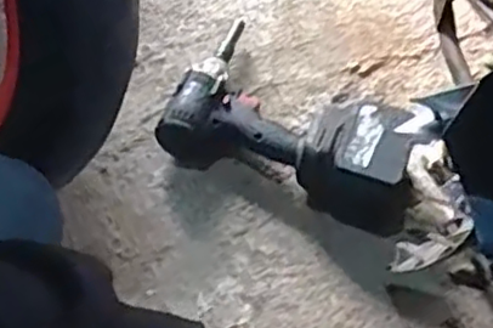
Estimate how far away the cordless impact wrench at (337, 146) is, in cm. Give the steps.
Edges: (182, 77), (411, 205)
Physical size across the line of sight: about 29.0 cm
Apparent size = sqrt((411 - 182)^2 + (205 - 77)^2) = 262 px
Focal length: about 740 px
Distance from the camera = focal length * physical size / apparent size = 740 * 29.0 / 262 = 81.9 cm
